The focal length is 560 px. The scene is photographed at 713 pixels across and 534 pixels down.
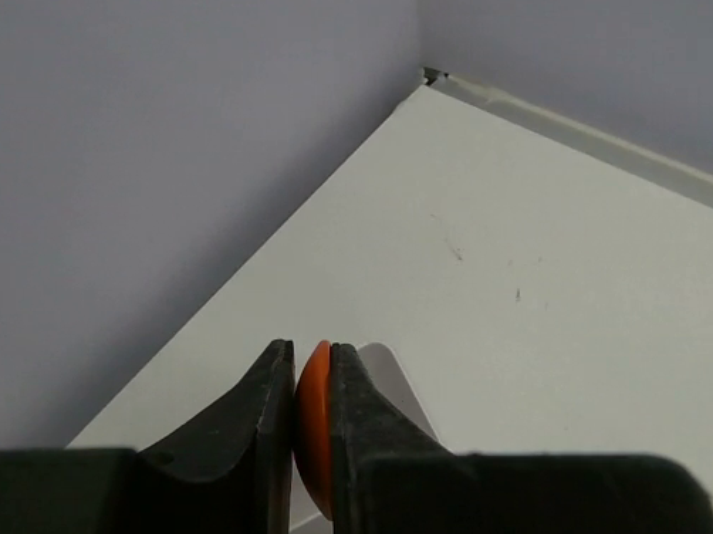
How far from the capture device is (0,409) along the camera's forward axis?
34.8 centimetres

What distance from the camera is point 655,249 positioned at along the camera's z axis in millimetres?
388

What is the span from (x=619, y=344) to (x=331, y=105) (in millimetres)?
284

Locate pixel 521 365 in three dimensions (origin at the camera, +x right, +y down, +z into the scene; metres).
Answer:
(0.106, 0.063, 0.355)

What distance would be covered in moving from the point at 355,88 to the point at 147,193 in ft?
0.681

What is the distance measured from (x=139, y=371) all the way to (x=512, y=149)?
1.126ft

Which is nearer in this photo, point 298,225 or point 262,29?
point 262,29

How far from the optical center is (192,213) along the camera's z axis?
399mm

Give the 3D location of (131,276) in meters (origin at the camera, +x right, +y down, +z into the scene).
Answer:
(-0.157, 0.006, 0.381)

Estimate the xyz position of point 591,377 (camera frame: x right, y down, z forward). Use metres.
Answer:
(0.146, 0.068, 0.345)

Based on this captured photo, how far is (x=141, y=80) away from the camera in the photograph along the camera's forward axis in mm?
320

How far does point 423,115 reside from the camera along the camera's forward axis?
48.8 cm

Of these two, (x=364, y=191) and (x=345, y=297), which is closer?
(x=345, y=297)

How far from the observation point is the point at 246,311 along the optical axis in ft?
1.327

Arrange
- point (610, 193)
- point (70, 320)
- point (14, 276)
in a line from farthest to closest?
point (610, 193), point (70, 320), point (14, 276)

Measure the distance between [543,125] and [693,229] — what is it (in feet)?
0.476

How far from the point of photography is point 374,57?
1.571ft

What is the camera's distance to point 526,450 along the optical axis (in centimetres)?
32.6

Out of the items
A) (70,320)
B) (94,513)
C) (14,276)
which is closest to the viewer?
(94,513)

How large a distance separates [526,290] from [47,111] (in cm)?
30.9

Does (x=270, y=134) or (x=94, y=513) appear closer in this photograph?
(x=94, y=513)

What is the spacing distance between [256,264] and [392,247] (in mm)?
105

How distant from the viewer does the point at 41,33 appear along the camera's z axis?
0.268 meters
